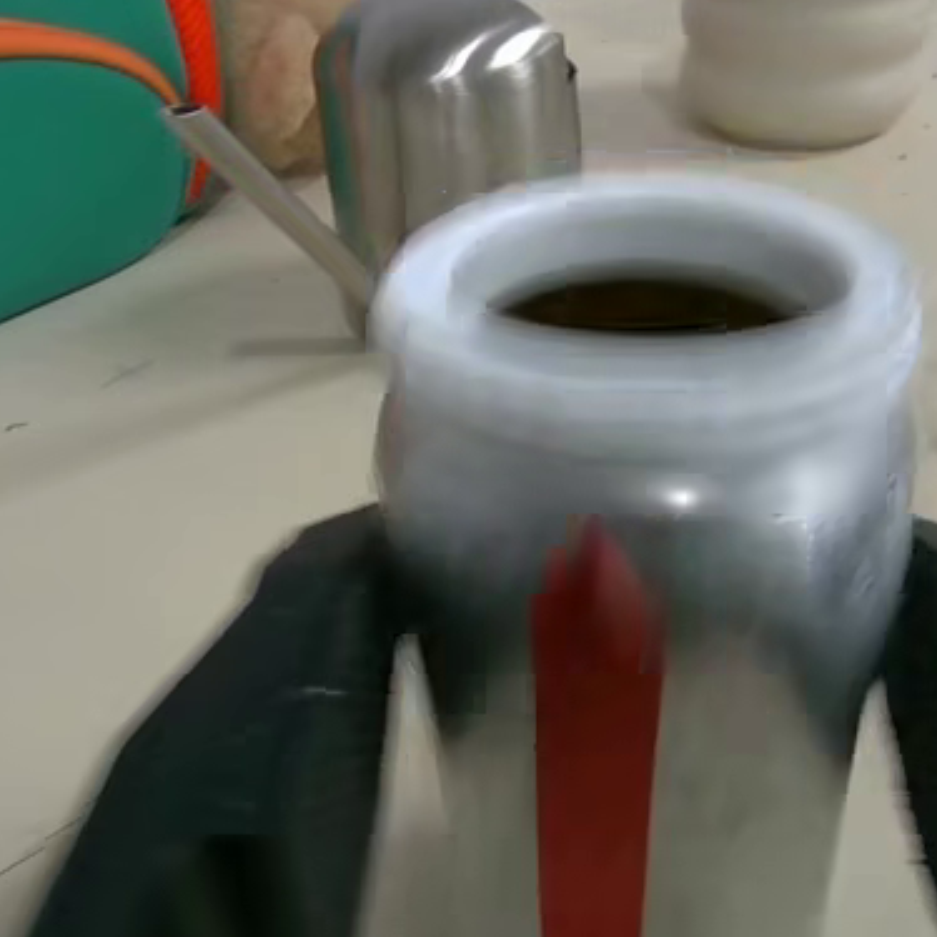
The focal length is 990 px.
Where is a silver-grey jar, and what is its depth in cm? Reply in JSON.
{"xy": [652, 529], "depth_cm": 6.9}
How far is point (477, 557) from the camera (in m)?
0.074
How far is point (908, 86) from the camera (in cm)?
39.3
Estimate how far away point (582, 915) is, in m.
0.085
